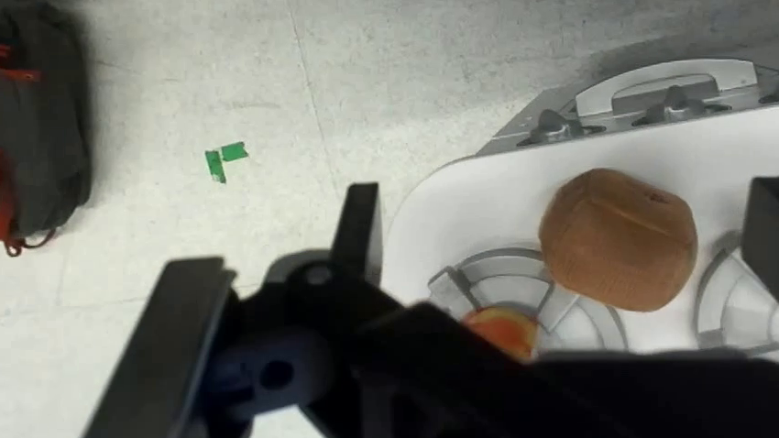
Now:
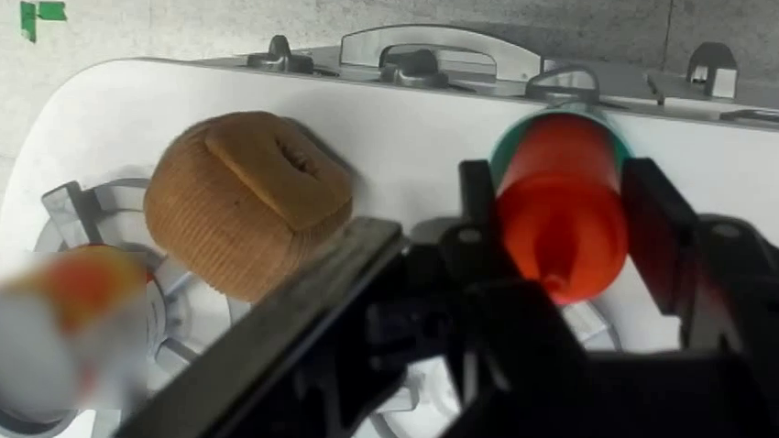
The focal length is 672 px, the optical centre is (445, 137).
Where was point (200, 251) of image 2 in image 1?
[615, 281]
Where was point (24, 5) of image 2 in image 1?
[208, 154]
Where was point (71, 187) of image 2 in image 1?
[449, 270]
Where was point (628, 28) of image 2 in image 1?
[755, 12]
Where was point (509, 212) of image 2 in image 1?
moved
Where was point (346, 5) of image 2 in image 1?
[492, 69]
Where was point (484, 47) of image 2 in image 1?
[698, 69]
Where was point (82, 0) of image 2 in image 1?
[258, 135]
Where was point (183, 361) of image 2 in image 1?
hidden
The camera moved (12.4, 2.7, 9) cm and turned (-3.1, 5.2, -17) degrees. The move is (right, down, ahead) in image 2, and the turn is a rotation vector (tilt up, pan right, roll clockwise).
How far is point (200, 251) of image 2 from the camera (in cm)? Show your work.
In image 1: (615, 281)
Lens distortion: small
Corrected for the turn = (615, 281) rotated by (3.1, -5.2, 17) degrees = (508, 275)
Parallax in x = 508 − 200 = 308 px
Pixels from centre = 508 − 445 = 63 px
Depth = (focal length × move right − pixels from centre × move ahead) / parallax = (672 × 12.4 − 63 × 9) / 308 = (8332.8 − 567) / 308 = 7765.8 / 308 = 25.2 cm
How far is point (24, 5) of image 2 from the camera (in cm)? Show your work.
In image 1: (208, 154)
Lens distortion: small
Corrected for the turn = (208, 154) rotated by (3.1, -5.2, 17) degrees = (148, 36)
Parallax in x = 148 − 24 = 124 px
Pixels from centre = 148 − 445 = -297 px
Depth = (focal length × move right − pixels from centre × move ahead) / parallax = (672 × 12.4 − (-297) × 9) / 124 = (8332.8 − (-2673)) / 124 = 11005.8 / 124 = 88.8 cm
